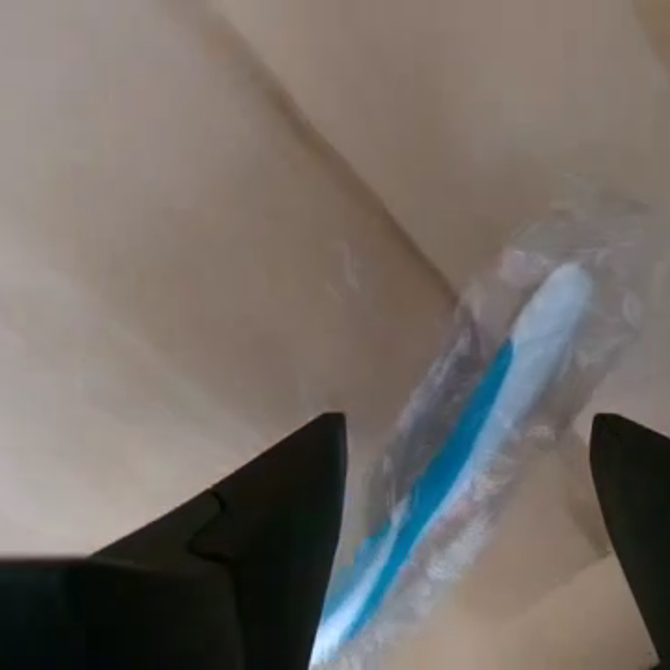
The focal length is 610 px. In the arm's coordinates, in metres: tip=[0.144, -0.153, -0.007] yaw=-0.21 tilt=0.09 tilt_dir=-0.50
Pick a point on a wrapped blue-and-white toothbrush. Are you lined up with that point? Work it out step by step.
Wrapped blue-and-white toothbrush: pixel (458, 456)
Where the gripper would land: (474, 446)
Error right in the picture ≈ -0.003 m
Error up in the picture ≈ -0.001 m
Picture right, in the arm's axes = (cos(yaw), sin(yaw)) = (cos(-0.21), sin(-0.21)) = (0.978, -0.208)
Picture up, in the arm's axes = (-sin(yaw), cos(yaw)) = (0.208, 0.978)
Move = error right × picture right + error up × picture up = -0.003 × (0.978, -0.208) + (-0.001) × (0.208, 0.978) = (-0.003, 0.000) m
Goal = tip + move = (0.144, -0.153) + (-0.003, 0.000) = (0.141, -0.153) m
Length of the move = √((-0.003)² + 0.000²) = 0.003 m
Lined up (within 0.02 m)? 0.003 < 0.02, so yes
